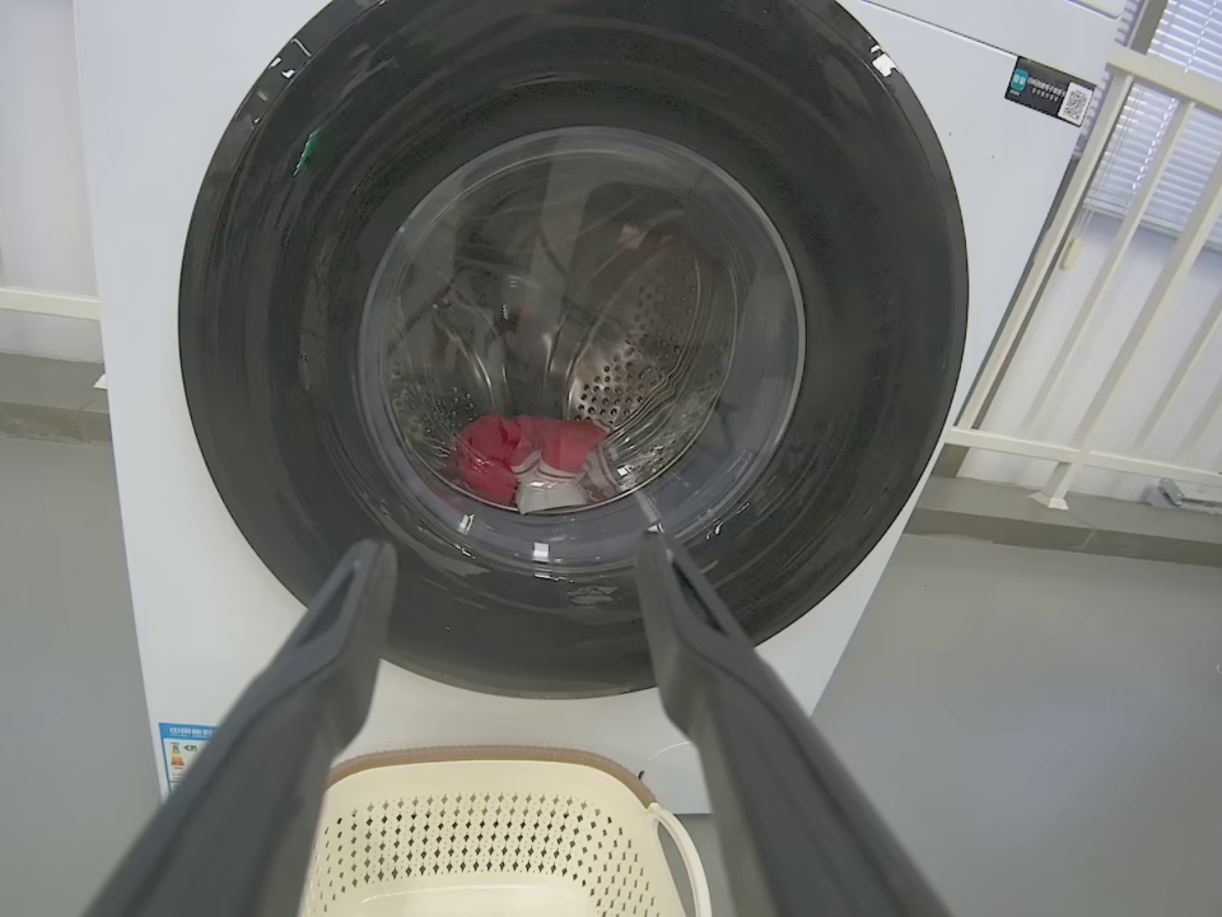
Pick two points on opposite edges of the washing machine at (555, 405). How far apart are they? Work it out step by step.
Actual size ≈ 53.4 cm
Edge pixels: (111, 405), (957, 405)
Size in pixels = 957 − 111 = 846 px
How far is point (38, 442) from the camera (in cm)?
99.0
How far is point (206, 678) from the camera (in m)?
0.468
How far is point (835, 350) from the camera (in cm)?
39.3
